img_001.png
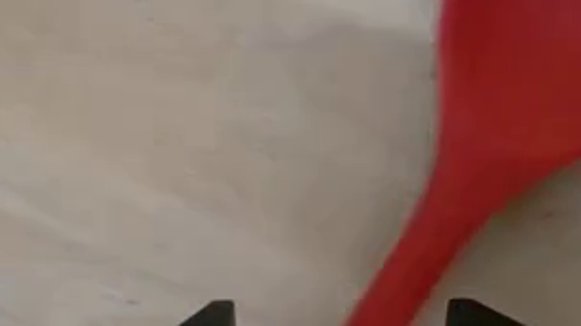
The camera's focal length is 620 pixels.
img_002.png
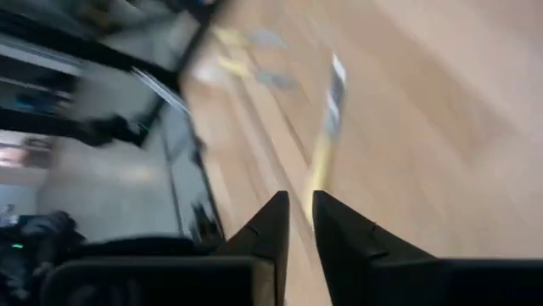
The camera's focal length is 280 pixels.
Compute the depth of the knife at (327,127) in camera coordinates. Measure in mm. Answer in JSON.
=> {"value_mm": 371}
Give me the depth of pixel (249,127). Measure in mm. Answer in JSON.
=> {"value_mm": 495}
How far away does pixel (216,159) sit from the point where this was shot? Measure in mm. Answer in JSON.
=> {"value_mm": 560}
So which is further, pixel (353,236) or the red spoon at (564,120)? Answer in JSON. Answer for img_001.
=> {"value": "pixel (353,236)"}
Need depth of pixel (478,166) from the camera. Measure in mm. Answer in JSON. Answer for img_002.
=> {"value_mm": 244}
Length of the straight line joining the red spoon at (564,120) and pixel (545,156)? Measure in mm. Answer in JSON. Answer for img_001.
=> {"value_mm": 7}
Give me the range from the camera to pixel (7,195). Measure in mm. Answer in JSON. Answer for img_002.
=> {"value_mm": 4155}
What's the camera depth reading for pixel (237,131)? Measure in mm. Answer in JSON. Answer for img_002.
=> {"value_mm": 522}
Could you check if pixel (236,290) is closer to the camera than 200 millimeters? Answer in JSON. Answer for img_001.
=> {"value": true}
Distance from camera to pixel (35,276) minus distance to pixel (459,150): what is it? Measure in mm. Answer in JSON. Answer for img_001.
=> {"value_mm": 43}
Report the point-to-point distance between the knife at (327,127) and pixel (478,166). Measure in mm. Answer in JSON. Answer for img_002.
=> {"value_mm": 176}
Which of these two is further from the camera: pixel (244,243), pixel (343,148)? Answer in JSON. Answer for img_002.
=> {"value": "pixel (343,148)"}
